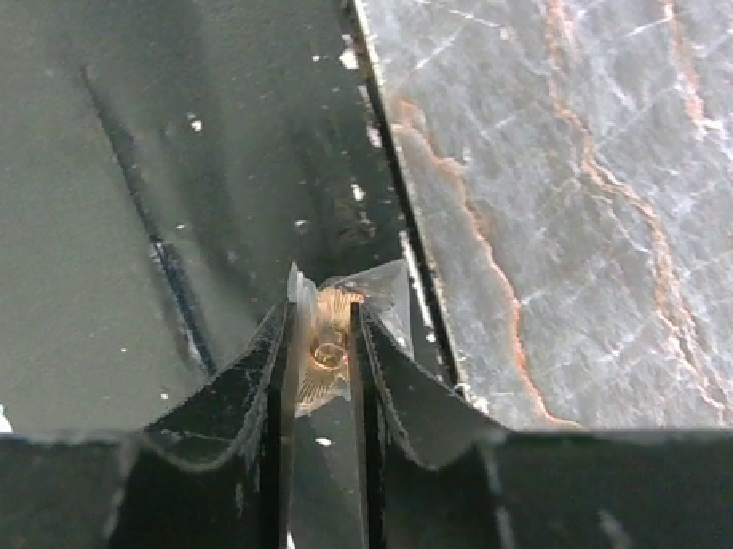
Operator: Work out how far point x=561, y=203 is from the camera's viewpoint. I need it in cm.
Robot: 15.9 cm
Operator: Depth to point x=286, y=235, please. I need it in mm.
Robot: 152 mm
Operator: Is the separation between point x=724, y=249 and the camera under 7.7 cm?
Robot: No
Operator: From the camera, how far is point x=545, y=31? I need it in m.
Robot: 0.144 m
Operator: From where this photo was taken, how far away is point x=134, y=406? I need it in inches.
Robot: 6.3 in
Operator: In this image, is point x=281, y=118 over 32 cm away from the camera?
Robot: No
